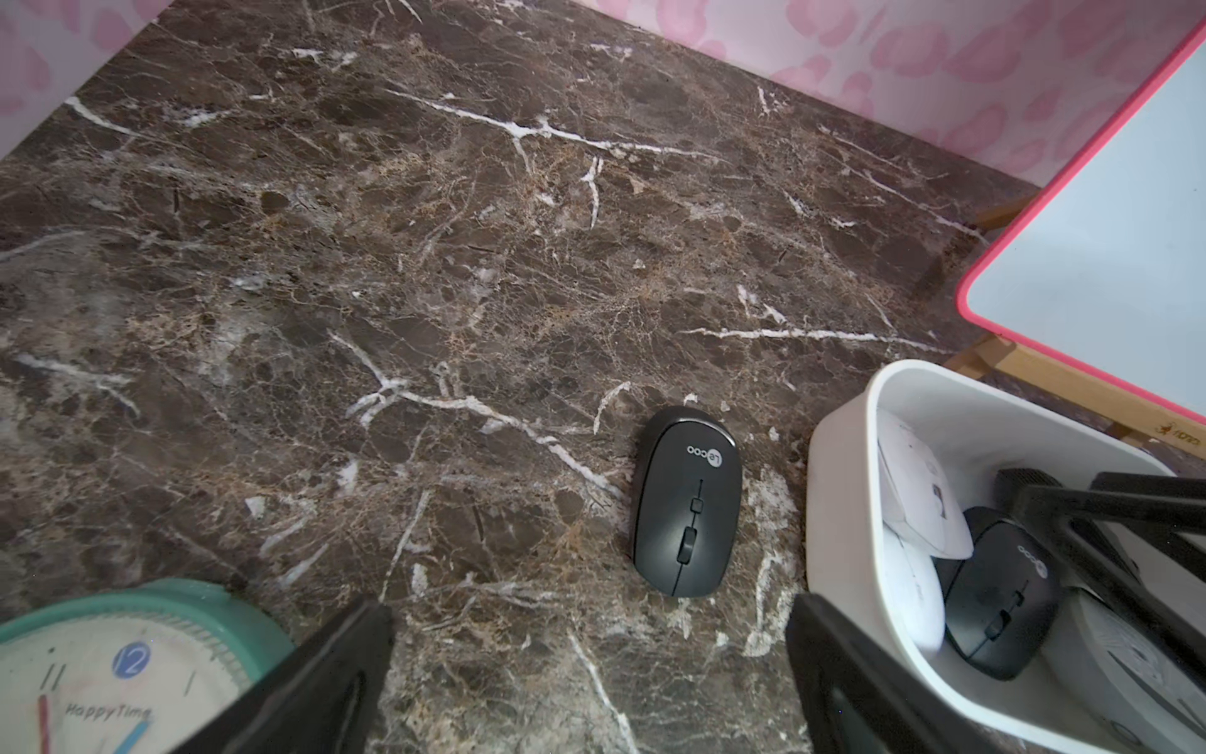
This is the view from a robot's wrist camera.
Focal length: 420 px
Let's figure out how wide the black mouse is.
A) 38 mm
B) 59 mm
B
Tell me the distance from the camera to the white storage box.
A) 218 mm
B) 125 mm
A
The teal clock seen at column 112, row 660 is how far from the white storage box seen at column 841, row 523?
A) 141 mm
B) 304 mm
B
